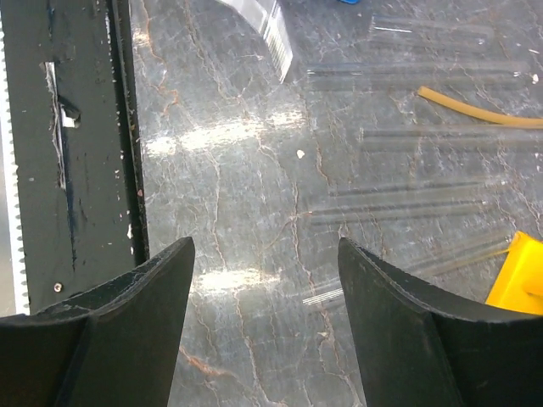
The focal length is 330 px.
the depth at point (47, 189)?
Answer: 32.0 centimetres.
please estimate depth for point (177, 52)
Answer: 31.7 centimetres.
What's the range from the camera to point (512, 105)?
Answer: 27.4 centimetres.
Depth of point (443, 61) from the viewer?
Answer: 28.3 centimetres.
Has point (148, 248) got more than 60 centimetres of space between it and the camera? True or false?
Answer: False.
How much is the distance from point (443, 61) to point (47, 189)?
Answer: 38.4 centimetres.
